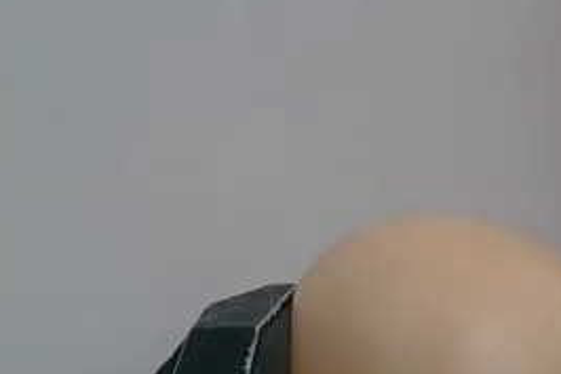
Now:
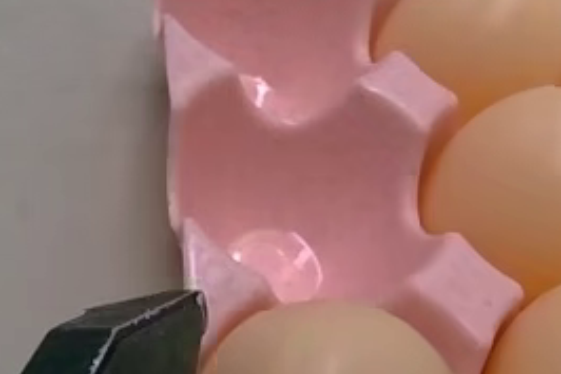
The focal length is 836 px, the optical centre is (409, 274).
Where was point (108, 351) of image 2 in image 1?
on the gripper
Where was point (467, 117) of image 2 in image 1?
out of view
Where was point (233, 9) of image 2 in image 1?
out of view
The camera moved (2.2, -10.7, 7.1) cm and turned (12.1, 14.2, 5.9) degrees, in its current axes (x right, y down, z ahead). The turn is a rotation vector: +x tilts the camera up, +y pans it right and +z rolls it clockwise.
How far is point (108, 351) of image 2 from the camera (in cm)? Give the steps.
In image 1: it moves with the camera, so can't triangulate
Estimated depth ~ 7.1 cm
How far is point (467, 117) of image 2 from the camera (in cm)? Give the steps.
In image 1: out of view, so can't triangulate
Estimated depth ~ 17.4 cm
